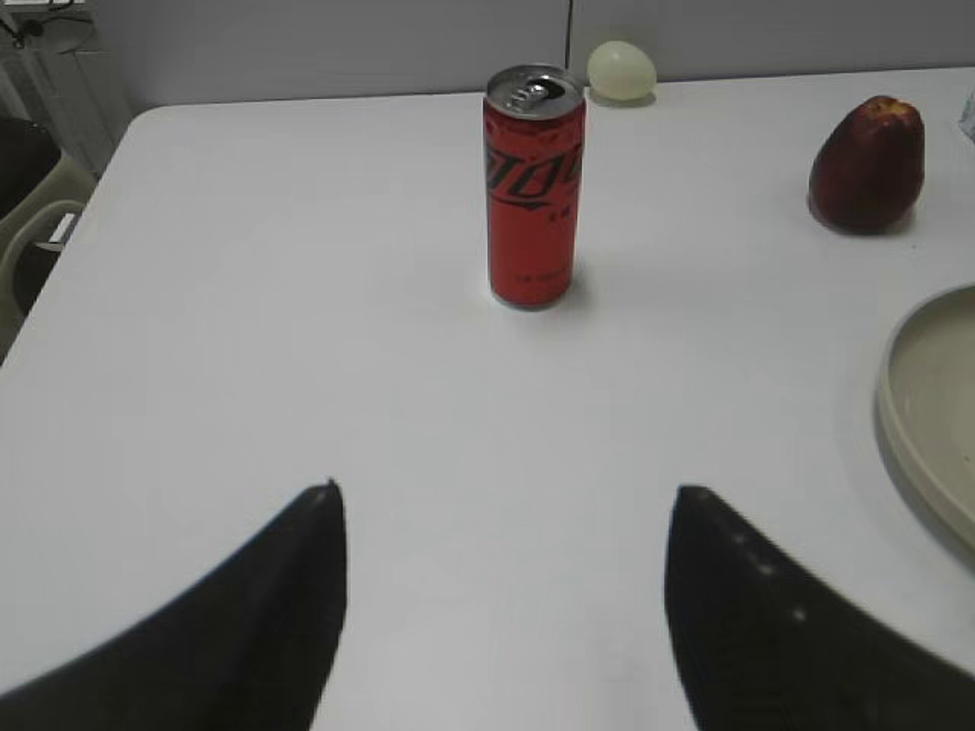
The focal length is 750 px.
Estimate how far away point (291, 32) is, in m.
0.615
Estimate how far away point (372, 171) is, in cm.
57.6
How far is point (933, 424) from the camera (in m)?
0.395
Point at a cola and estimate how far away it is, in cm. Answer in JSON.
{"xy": [537, 186], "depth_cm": 39.9}
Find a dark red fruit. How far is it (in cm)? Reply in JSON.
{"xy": [869, 163], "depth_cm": 48.3}
